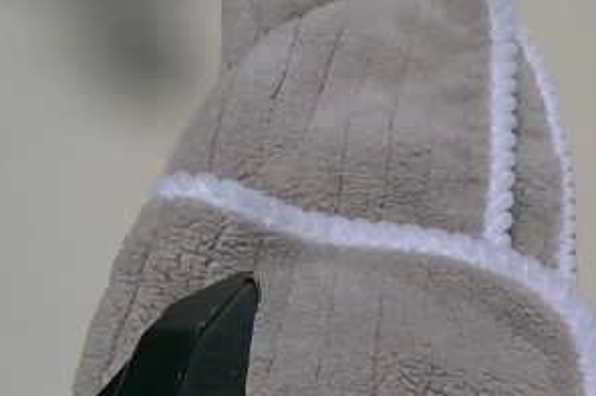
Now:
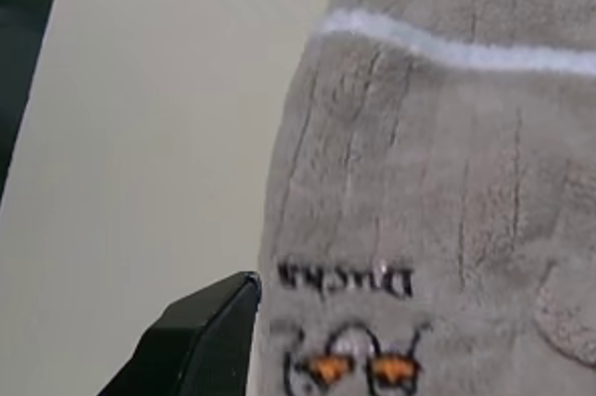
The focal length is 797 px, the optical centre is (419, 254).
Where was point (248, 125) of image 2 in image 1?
[79, 258]
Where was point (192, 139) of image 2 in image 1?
[11, 267]
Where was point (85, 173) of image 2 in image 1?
out of view
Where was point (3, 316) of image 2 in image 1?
out of view
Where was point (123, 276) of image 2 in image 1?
out of view
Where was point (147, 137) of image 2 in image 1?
out of view
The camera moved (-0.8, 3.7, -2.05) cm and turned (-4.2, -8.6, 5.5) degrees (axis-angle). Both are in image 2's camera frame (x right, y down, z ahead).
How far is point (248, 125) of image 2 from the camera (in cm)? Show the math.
Same point in image 1: (79, 258)
Lens distortion: small
With the camera's turn undone = (79, 258) rotated by (4.2, 8.6, -5.5) degrees = (212, 226)
Parallax in y = 226 - 125 = 101 px
Pixels from centre = 226 - 254 = -28 px
Depth = (focal length * move down - pixels from centre * move ahead) / parallax = (797 * 3.7 - (-28) * (-2.05)) / 101 = (2948.9 - 57.4) / 101 = 2891.5 / 101 = 28.6 cm
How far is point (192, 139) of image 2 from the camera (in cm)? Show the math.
Same point in image 1: (11, 267)
Lens distortion: small
With the camera's turn undone = (11, 267) rotated by (4.2, 8.6, -5.5) degrees = (152, 241)
Parallax in y = 241 - 139 = 102 px
Pixels from centre = 241 - 254 = -13 px
Depth = (focal length * move down - pixels from centre * move ahead) / parallax = (797 * 3.7 - (-13) * (-2.05)) / 102 = (2948.9 - 26.65) / 102 = 2922.25 / 102 = 28.6 cm
